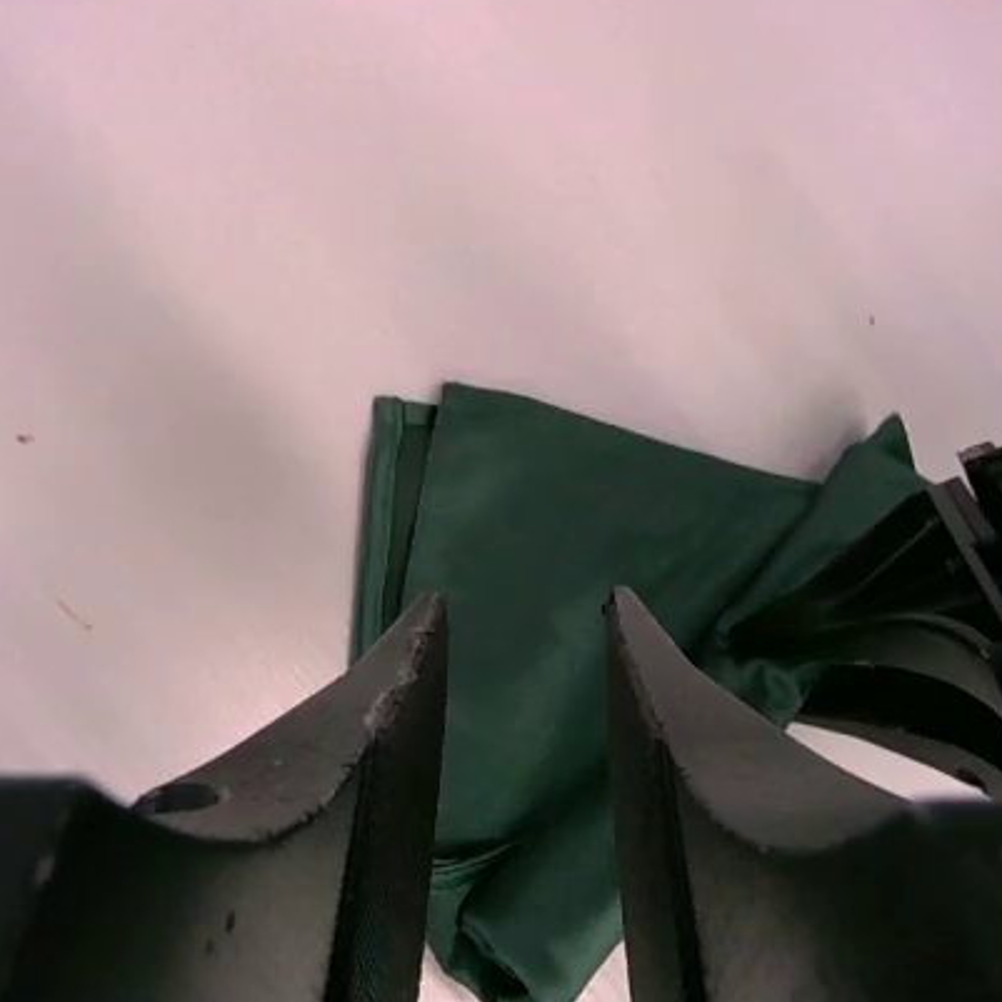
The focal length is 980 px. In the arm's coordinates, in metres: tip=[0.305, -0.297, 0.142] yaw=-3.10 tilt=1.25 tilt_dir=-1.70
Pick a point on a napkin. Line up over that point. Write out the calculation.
Napkin: at (555, 548)
Going straight down, the gripper lands at: (302, 705)
Gap right in the image ≈ 0.078 m
Gap up in the image ≈ 0.053 m
Image right, in the arm's axes = (cos(yaw), sin(yaw)) = (cos(-3.10), sin(-3.10)) = (-0.999, -0.042)
Image up, in the arm's axes = (-sin(yaw), cos(yaw)) = (0.042, -0.999)
Move = gap right * image right + gap up * image up = 0.078 * (-0.999, -0.042) + 0.053 * (0.042, -0.999) = (-0.076, -0.056) m
Target = tip + move = (0.305, -0.297) + (-0.076, -0.056) = (0.229, -0.353) m
Distance to move = sqrt((-0.076)^2 + (-0.056)^2) = 0.094 m
Lined up before the move (within 0.02 m)? 0.094 >= 0.02, so no
